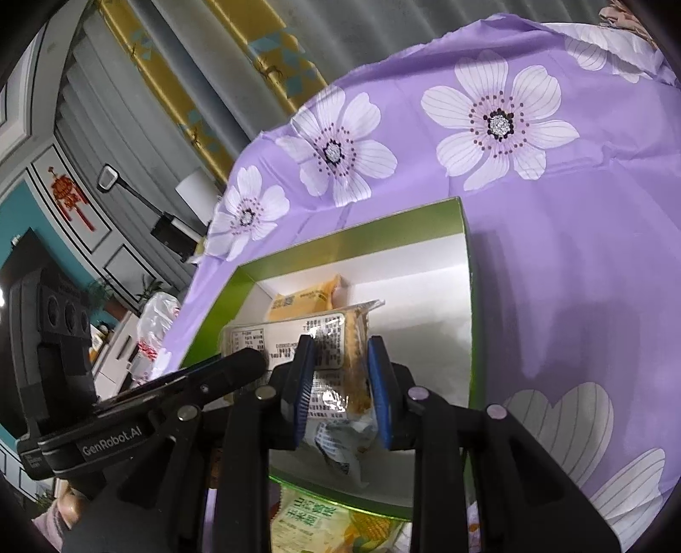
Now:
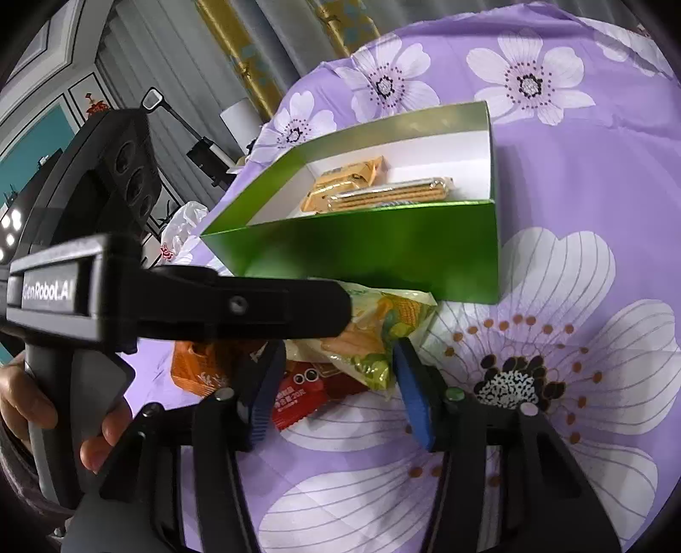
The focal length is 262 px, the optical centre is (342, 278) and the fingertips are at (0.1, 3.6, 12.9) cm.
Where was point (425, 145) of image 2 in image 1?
[389, 257]
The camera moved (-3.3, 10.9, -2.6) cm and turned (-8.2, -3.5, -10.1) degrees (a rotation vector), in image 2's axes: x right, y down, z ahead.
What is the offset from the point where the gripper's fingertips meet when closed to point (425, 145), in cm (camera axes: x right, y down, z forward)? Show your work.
Same point in image 1: (389, 257)
Lens distortion: too large to triangulate
Depth ≈ 26.3 cm
Right of the camera ≈ 9.7 cm
Down from the camera ≈ -15.3 cm
From the fingertips = (right, down, depth) - fingertips = (9.7, -15.3, 26.3) - (0.1, 3.6, 12.9) = (9.6, -18.9, 13.4) cm
Between the fingers? no
